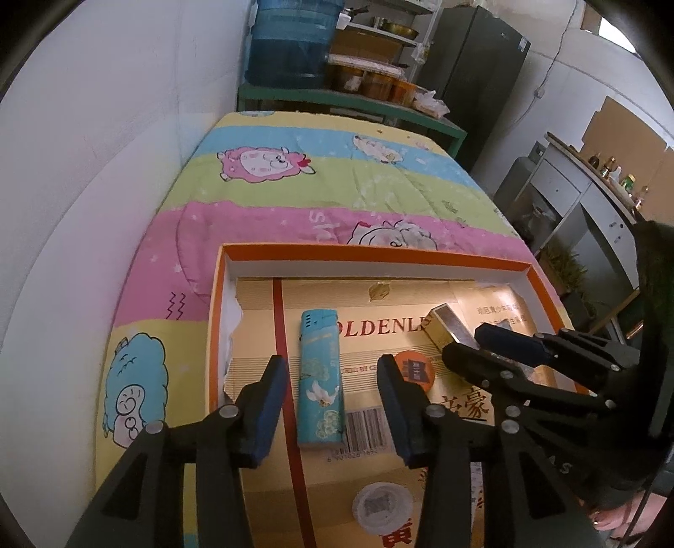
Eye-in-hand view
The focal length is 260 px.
Depth check: which is nearer the camera, the round white lid at 381,506 or the orange-rimmed box at 379,253?
round white lid
0.01 meters wide hole, the turquoise lighter at 319,380 pass or not
No
